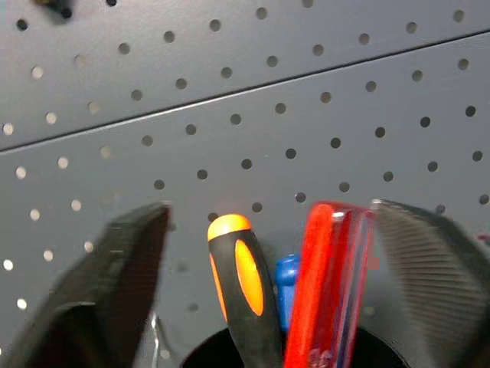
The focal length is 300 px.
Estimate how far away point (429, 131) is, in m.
0.20
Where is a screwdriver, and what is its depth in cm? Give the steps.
Position in the image: (240, 274)
Edges: (219, 298), (271, 286)
Apparent size = √((271 − 219)² + (298 − 286)²) = 53 px
True size ≈ 2.9 cm
Depth = focal length × true size / apparent size = 300 × 2.9 / 53 = 16.4 cm
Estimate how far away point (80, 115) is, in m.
0.20
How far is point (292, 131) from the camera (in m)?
0.20
